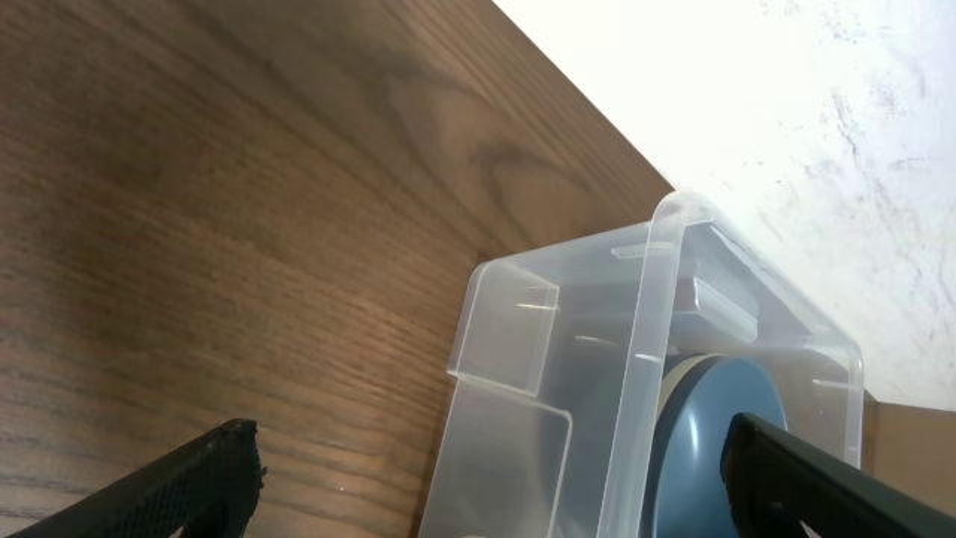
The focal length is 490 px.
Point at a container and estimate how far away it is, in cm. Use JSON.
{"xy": [655, 293], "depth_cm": 18.2}
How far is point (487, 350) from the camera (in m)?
0.298
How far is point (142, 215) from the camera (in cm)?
18.9
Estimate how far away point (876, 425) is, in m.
0.872
